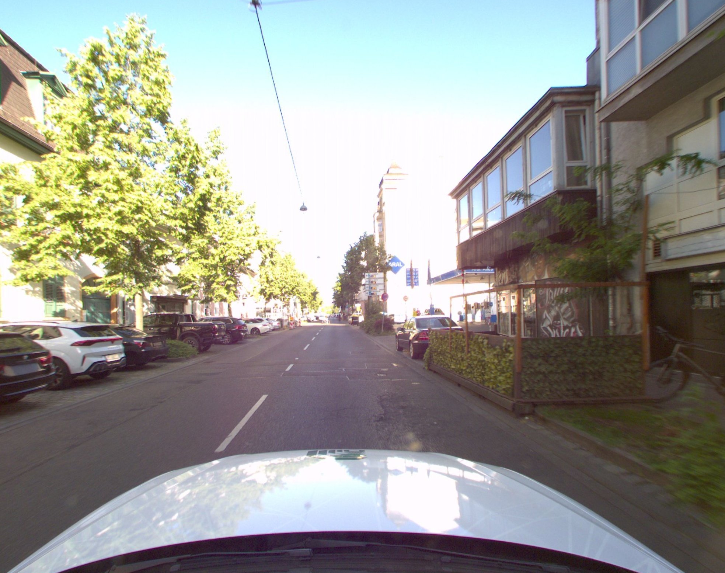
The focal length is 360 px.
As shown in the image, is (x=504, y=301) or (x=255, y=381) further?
(x=504, y=301)

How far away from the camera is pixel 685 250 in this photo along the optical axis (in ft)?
27.1

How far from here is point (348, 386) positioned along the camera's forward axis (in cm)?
749

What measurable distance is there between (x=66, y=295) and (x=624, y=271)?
21200 millimetres

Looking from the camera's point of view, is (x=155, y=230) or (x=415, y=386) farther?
(x=155, y=230)

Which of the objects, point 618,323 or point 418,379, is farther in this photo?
point 618,323

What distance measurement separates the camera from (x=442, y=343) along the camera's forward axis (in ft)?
28.9

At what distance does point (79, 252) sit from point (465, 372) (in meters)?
15.0

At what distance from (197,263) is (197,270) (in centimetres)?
95

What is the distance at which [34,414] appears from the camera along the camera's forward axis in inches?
220

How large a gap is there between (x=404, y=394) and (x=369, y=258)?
30315mm

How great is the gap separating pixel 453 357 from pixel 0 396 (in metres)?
8.29

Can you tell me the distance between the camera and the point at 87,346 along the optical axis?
7769mm

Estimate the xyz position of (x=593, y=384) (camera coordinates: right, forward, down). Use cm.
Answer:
(334, 548, 143)

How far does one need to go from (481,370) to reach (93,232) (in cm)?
1306

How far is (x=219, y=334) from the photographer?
50.5 feet

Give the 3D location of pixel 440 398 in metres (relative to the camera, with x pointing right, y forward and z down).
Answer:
(1.38, 6.49, 2.02)

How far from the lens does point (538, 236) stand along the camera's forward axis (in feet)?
36.3

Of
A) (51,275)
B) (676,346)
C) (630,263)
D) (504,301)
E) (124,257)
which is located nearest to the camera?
(676,346)

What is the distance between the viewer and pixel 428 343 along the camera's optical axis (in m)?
9.85

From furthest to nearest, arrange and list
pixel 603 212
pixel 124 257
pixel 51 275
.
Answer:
pixel 124 257
pixel 51 275
pixel 603 212

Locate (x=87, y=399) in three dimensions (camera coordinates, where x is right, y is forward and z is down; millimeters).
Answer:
(-5632, 6674, 2268)

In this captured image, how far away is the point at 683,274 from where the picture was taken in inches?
382
